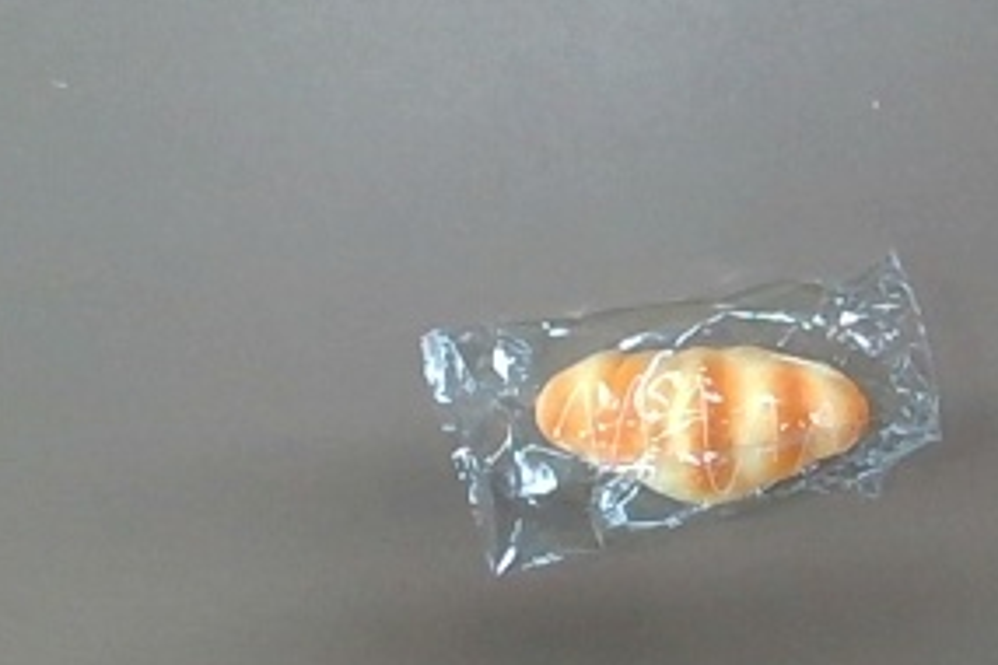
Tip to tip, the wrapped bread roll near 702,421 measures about 13 centimetres.
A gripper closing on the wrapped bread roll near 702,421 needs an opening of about 6 centimetres.
